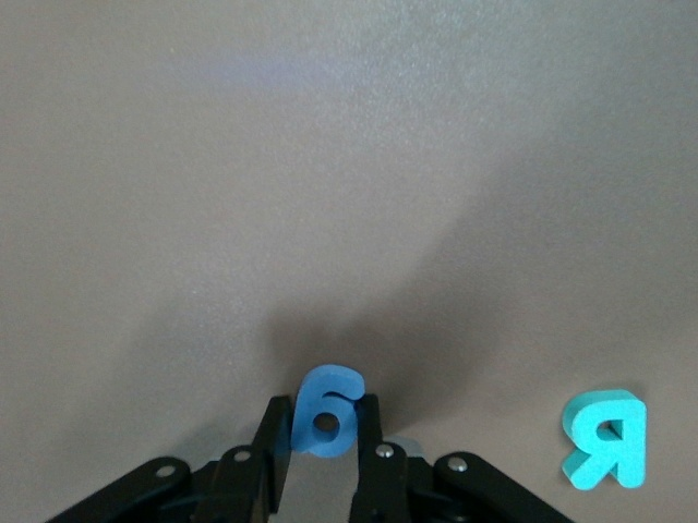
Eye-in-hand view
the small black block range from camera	small black block not found
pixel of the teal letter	(605, 439)
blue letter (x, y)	(326, 412)
